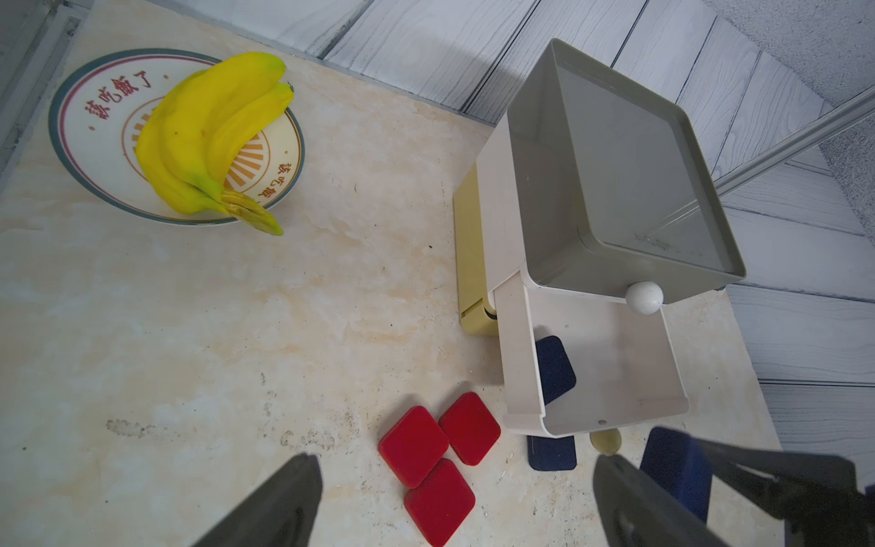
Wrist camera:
Turned upside down by a half turn, would the image show the plate at (105, 101) in its right half?
yes
Camera's-eye view: which sideways move, right or left, would risk hitting the white knob?
right
Suppose the photo fades out column by column, beginning on the right. Is the white knob gone before the middle of the picture?
yes
